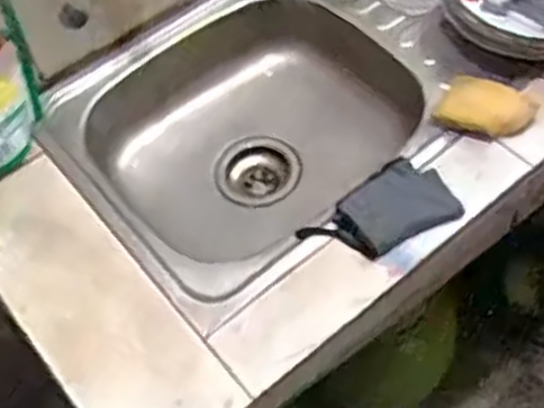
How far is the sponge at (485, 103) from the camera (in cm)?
95.2
